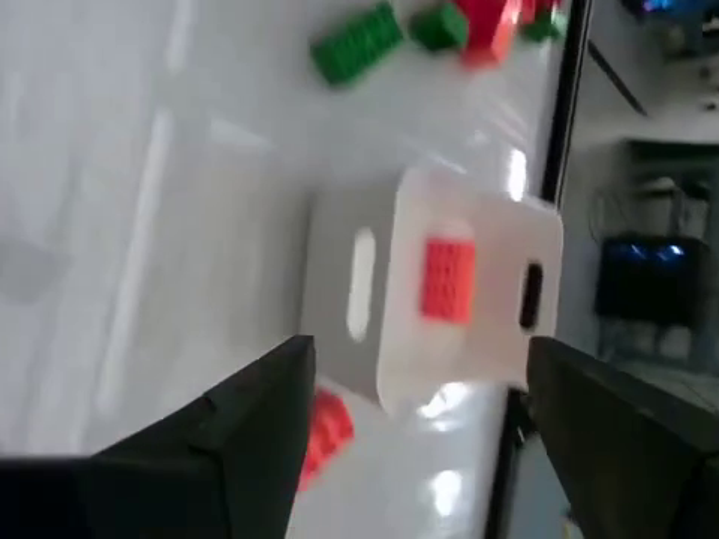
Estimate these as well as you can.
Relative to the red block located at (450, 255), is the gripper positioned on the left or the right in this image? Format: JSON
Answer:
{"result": "left"}
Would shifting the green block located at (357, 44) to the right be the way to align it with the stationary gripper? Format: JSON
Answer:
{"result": true}
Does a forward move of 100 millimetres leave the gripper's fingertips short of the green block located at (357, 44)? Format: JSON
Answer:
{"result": true}
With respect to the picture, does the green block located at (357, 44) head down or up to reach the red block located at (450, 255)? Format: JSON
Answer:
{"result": "down"}
